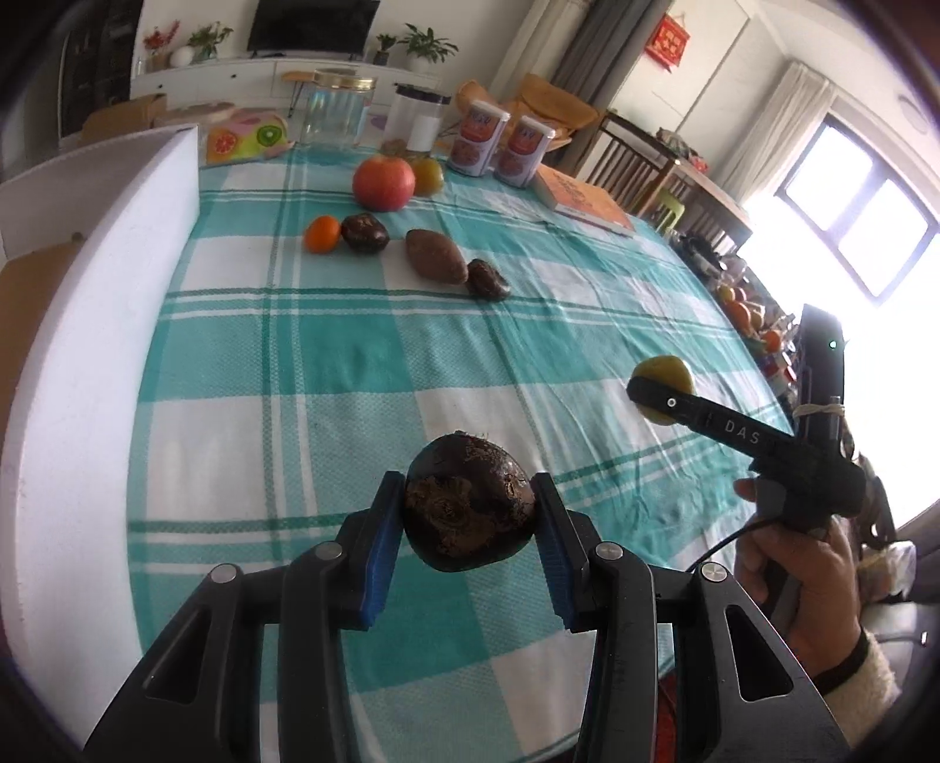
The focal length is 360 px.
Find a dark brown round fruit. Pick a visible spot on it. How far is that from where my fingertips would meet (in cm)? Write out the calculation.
Where the fingertips would meet: pixel (464, 482), depth ~ 13.1 cm
Dark brown round fruit: pixel (469, 508), depth ~ 9.1 cm
Forward = object depth - fingertip depth = 9.1 - 13.1 = -4.0 cm
Right of the fingertips ~ 0.1 cm
Down from the fingertips ~ -0.4 cm
Total distance = sqrt(forward**2 + right**2 + down**2) = sqrt((-4.0)**2 + 0.1**2 + (-0.4)**2) = 4.0 cm
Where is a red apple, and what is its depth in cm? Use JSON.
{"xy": [383, 184], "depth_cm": 32.0}
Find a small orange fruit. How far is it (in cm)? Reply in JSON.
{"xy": [322, 233], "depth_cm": 26.8}
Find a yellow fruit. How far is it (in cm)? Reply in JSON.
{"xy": [664, 370], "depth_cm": 22.7}
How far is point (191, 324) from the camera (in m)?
0.201
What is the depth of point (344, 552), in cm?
7.3
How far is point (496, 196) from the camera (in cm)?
48.1
